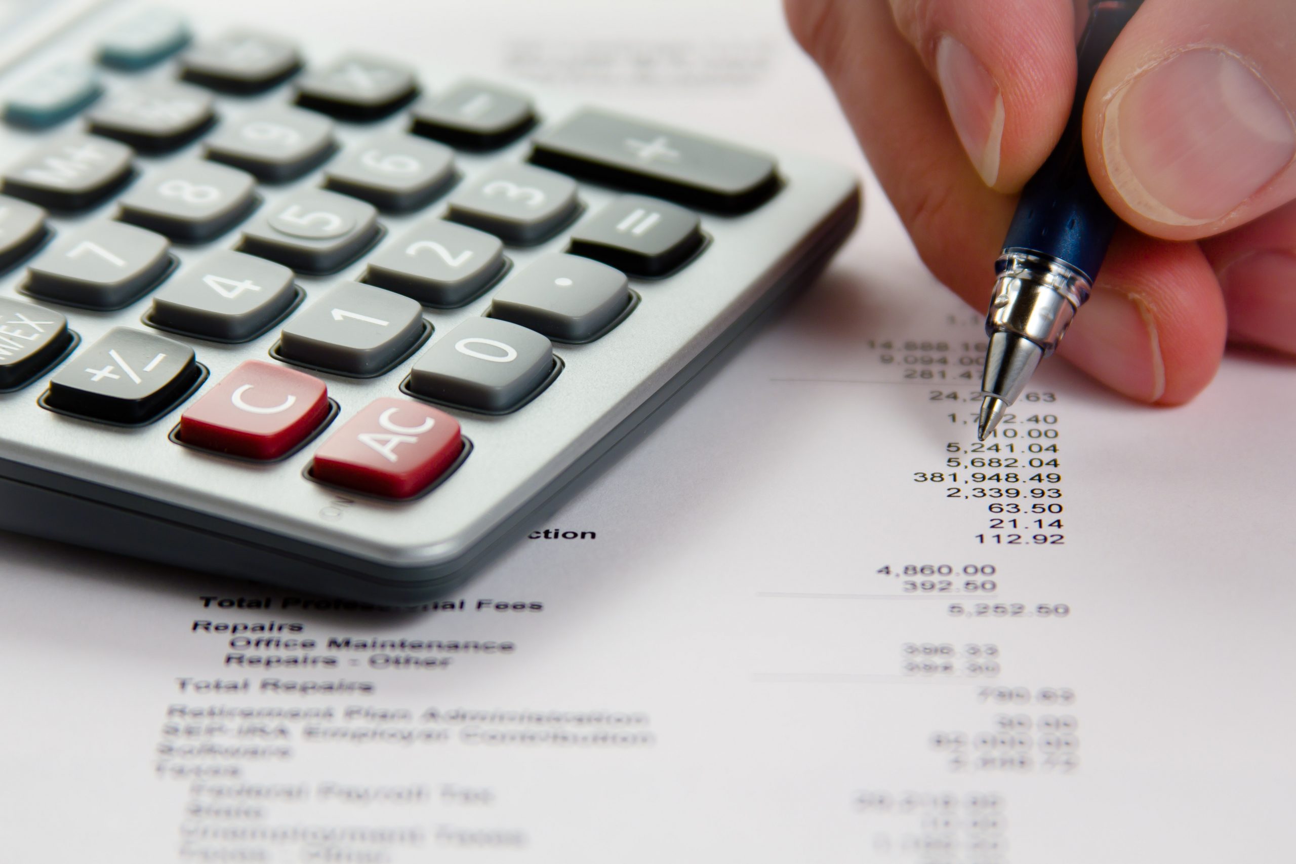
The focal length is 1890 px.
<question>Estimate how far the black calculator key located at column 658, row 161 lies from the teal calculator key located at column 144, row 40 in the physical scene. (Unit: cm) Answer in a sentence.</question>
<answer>Measured point to point, the teal calculator key located at column 144, row 40 and the black calculator key located at column 658, row 161 are 7.0 centimetres apart.</answer>
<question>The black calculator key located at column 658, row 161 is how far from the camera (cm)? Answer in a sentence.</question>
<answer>Relative to the camera, the black calculator key located at column 658, row 161 sits at a depth of 21.4 centimetres.</answer>
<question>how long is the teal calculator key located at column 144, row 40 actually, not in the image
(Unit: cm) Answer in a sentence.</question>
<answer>The estimated length of the teal calculator key located at column 144, row 40 is 1.2 centimetres.</answer>
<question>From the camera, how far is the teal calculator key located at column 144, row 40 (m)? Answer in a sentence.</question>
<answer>Seen from the camera, the teal calculator key located at column 144, row 40 lies at a depth of 0.236 metres.</answer>
